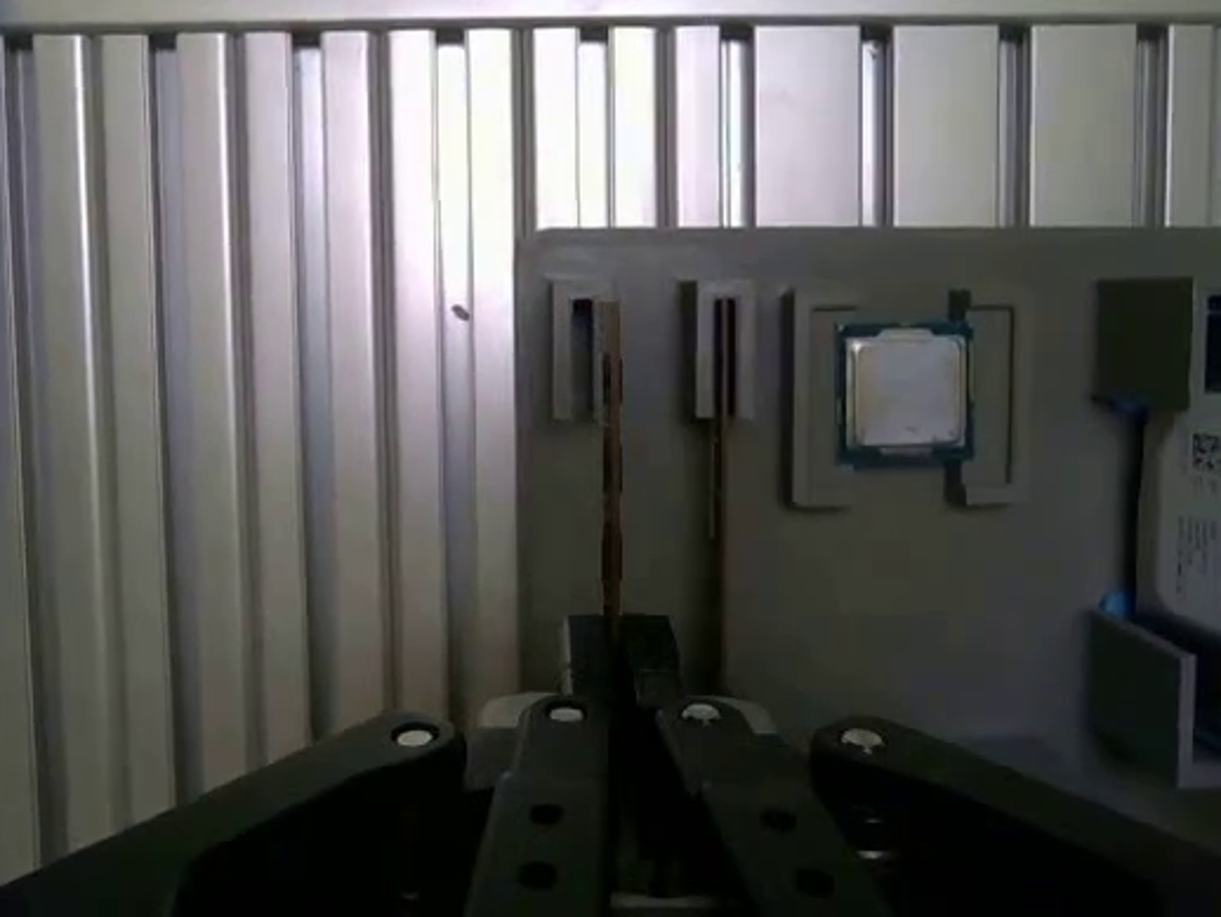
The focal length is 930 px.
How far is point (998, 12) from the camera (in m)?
0.26
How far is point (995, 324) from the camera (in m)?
0.25
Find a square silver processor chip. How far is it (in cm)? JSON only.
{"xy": [906, 411], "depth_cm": 24.6}
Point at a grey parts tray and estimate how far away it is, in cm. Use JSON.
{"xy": [922, 597], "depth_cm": 26.0}
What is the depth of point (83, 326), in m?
0.26
